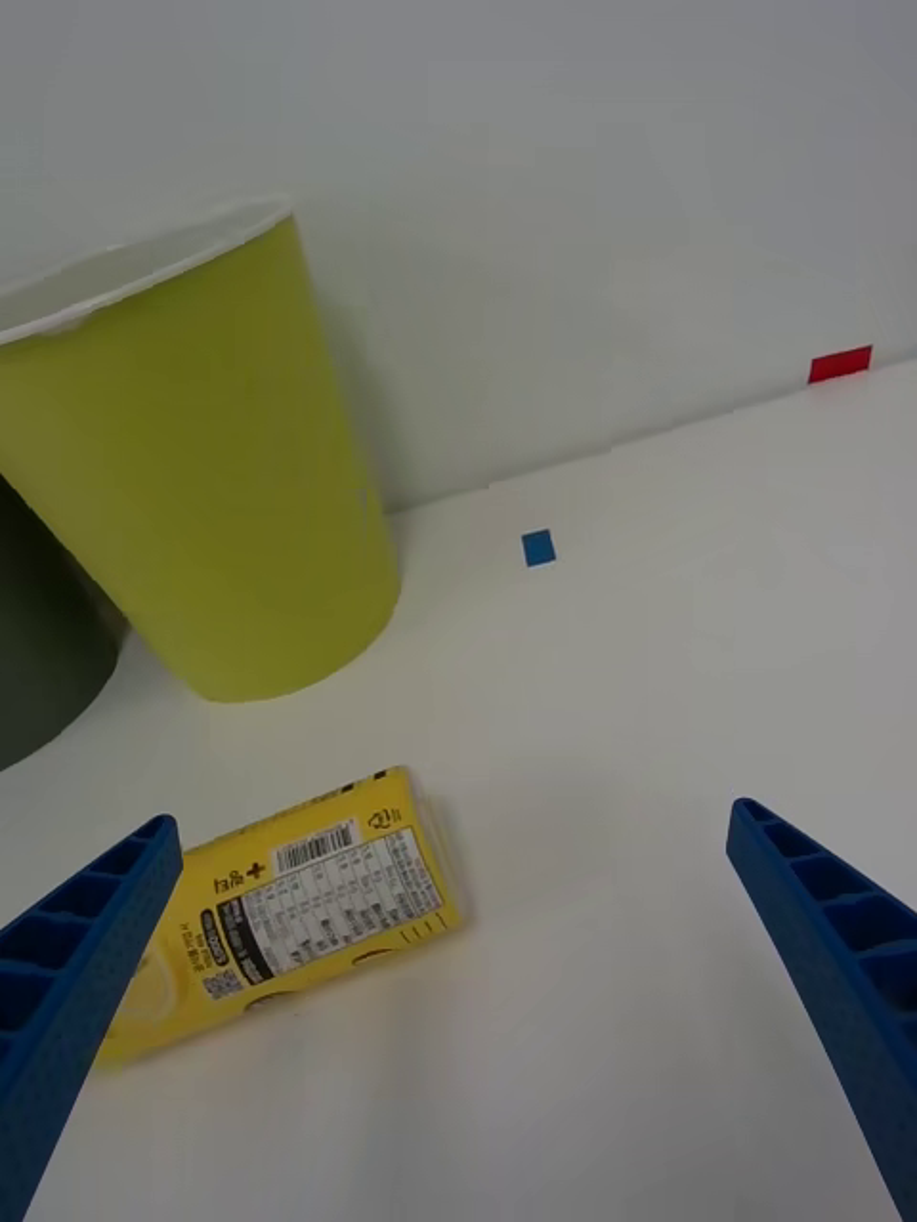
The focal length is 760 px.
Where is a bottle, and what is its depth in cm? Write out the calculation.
Location: (287, 919)
Edge pixels: (223, 837), (286, 993)
Span in the image = sqrt((286 - 223)^2 + (993 - 837)^2) = 168 px
Actual span ≈ 6.0 cm
Depth = focal length * actual span / span in the image = 760 * 6.0 / 168 = 27.1 cm
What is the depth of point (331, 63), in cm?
40.9
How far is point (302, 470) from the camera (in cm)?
37.9
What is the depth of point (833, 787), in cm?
29.4
